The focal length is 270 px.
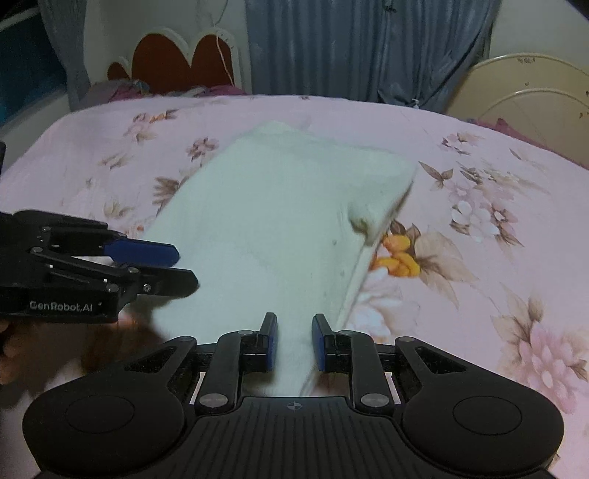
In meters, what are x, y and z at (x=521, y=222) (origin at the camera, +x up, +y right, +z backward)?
(0.036, 0.255, -0.229)

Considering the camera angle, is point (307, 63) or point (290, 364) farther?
point (307, 63)

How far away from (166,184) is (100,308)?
0.215 meters

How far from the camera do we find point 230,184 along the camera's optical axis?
21.7cm

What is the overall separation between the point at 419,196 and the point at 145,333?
0.902ft

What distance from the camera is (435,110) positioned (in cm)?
114.8

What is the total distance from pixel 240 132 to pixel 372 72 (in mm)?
1203

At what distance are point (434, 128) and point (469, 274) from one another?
313mm

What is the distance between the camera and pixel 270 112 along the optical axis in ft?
1.410

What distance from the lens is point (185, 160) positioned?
0.330 m

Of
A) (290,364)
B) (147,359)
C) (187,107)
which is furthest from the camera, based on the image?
(187,107)

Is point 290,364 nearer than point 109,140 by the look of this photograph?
Yes

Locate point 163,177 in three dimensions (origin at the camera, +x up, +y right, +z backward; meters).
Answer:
(0.097, -0.165, -0.306)

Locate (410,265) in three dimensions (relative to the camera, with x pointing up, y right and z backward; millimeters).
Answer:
(-9, 90, -201)

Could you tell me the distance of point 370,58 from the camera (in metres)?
1.115

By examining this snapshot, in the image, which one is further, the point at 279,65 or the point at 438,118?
the point at 279,65

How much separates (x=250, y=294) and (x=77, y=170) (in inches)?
17.88

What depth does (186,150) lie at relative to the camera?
352 millimetres

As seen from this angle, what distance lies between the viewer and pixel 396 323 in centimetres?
16.8

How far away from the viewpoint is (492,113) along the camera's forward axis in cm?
104.2

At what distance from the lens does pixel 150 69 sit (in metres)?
1.461

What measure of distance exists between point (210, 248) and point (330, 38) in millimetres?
1477

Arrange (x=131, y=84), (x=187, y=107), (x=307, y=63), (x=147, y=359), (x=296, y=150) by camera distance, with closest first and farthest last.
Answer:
1. (x=147, y=359)
2. (x=296, y=150)
3. (x=187, y=107)
4. (x=307, y=63)
5. (x=131, y=84)
